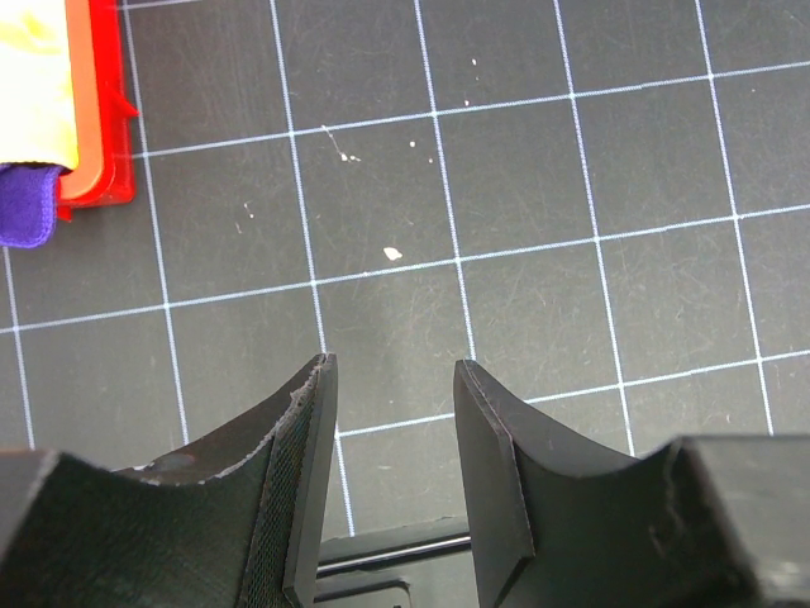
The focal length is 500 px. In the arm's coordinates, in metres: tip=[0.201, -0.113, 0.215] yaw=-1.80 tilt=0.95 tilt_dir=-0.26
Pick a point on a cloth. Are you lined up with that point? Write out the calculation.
Cloth: at (27, 184)
Going straight down, the gripper lands at: (384, 353)
Gap right in the image ≈ -0.193 m
Gap up in the image ≈ 0.091 m
Image right, in the arm's axes = (cos(yaw), sin(yaw)) = (cos(-1.80), sin(-1.80)) = (-0.227, -0.974)
Image up, in the arm's axes = (-sin(yaw), cos(yaw)) = (0.974, -0.227)
Move = gap right * image right + gap up * image up = -0.193 * (-0.227, -0.974) + 0.091 * (0.974, -0.227) = (0.132, 0.167) m
Goal = tip + move = (0.201, -0.113) + (0.132, 0.167) = (0.333, 0.054) m
Length of the move = sqrt(0.132^2 + 0.167^2) = 0.213 m
Lined up (within 0.02 m)? 0.213 >= 0.02, so no
